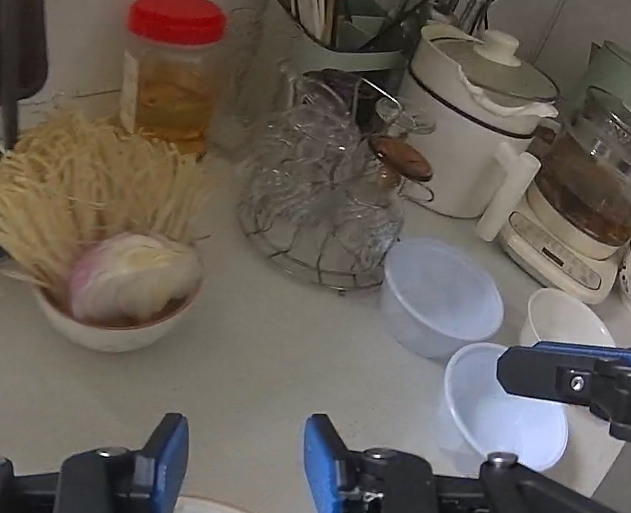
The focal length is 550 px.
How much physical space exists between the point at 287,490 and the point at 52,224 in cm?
23.2

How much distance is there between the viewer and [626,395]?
14.0 cm

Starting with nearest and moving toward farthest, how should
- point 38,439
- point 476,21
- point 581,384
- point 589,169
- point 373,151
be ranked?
1. point 581,384
2. point 38,439
3. point 373,151
4. point 589,169
5. point 476,21

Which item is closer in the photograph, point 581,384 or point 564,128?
point 581,384

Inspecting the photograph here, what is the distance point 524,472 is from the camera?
0.310 feet

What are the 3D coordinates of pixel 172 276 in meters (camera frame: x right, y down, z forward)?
(-0.087, 0.012, 0.331)

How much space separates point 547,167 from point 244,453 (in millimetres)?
523

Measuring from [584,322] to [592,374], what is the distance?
0.42 metres

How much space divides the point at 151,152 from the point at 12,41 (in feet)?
0.44

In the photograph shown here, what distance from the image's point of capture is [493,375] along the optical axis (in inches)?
17.65

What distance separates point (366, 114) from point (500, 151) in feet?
0.56

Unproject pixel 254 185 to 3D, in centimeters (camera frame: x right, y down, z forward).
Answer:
(-5.0, -6.0, 45.5)

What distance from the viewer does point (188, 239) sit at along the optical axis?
383mm

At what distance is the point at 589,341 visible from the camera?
1.743ft

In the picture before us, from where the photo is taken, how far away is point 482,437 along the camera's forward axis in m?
0.43

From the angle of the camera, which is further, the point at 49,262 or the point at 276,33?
the point at 276,33

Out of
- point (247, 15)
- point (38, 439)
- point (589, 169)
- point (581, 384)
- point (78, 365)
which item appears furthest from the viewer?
point (589, 169)

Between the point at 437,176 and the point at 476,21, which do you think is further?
the point at 476,21

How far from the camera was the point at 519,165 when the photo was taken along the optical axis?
1.823 ft

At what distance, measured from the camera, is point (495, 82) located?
55.2 centimetres

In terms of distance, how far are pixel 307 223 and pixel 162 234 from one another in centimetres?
13.5

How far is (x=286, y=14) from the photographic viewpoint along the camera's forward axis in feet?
1.84

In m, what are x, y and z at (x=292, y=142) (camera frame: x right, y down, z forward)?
(-0.017, -0.095, 0.452)
